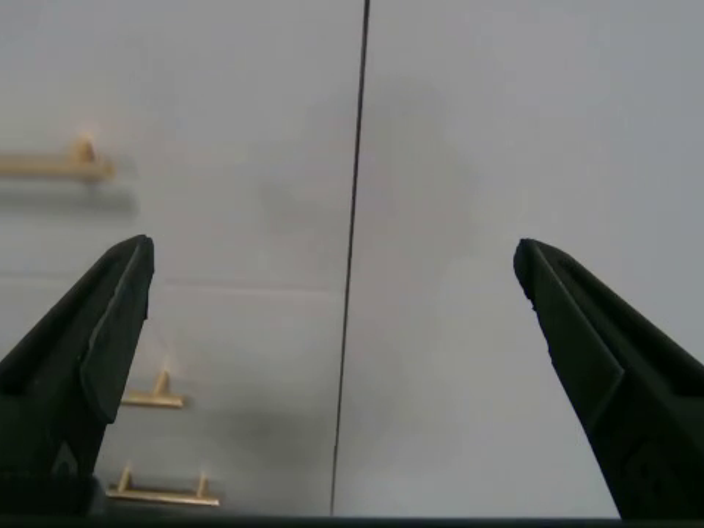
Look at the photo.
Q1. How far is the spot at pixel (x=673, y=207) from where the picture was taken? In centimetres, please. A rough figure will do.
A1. I'd estimate 28 centimetres.

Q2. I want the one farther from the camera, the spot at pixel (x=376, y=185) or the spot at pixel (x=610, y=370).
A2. Looks like the spot at pixel (x=376, y=185).

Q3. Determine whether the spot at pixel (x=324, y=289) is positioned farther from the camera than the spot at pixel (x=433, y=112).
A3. Yes.

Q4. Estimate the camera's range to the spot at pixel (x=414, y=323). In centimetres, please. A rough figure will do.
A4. Looks like 36 centimetres.

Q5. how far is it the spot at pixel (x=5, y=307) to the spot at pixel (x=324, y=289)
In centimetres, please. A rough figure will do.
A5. Best guess: 25 centimetres.

